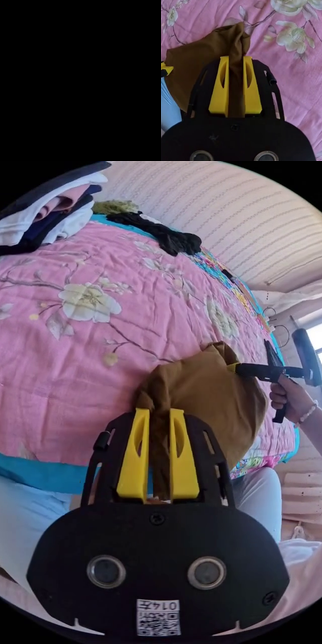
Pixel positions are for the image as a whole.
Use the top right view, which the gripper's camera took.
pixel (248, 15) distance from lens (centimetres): 14.8
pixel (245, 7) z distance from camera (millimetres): 147
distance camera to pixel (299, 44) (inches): 5.0
